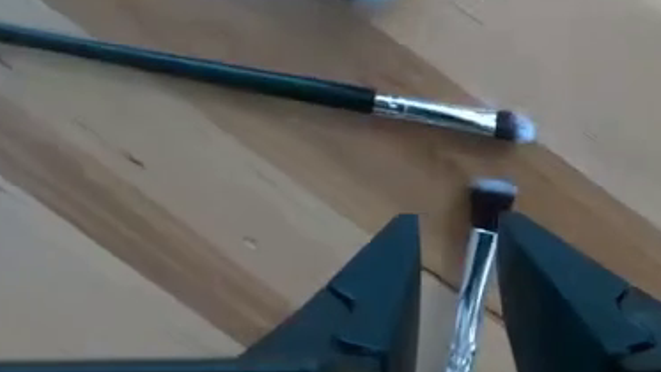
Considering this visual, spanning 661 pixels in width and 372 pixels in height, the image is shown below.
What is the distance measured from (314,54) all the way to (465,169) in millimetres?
46

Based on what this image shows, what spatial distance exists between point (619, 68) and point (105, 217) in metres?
0.132

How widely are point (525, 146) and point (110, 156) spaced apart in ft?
0.335

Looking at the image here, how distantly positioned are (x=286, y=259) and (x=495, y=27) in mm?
76

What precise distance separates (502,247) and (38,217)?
117mm

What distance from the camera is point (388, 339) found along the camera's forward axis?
0.207 feet

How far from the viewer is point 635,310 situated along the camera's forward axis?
6.5 centimetres

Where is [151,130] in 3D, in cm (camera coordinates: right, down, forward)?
(-4.3, -1.4, 14.7)

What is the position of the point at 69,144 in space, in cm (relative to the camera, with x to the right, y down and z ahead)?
(-6.4, -1.1, 15.1)

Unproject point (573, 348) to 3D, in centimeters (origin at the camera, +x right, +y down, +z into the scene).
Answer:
(2.9, 2.0, 6.8)

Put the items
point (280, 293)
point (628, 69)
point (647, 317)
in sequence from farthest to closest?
point (280, 293) → point (628, 69) → point (647, 317)

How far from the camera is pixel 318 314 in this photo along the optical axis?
0.068 m

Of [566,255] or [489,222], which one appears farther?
[489,222]

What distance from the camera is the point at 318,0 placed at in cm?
13.6

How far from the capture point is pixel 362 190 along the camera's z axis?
141mm

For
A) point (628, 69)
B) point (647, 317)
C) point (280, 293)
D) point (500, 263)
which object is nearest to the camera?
point (647, 317)

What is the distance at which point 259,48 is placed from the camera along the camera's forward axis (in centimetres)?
14.0

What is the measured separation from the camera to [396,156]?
0.139 meters

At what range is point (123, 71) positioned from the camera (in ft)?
0.479

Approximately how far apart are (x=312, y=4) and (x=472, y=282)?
7.8cm

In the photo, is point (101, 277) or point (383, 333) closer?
point (383, 333)

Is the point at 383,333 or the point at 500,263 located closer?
the point at 383,333

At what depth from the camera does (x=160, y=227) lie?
0.494 feet
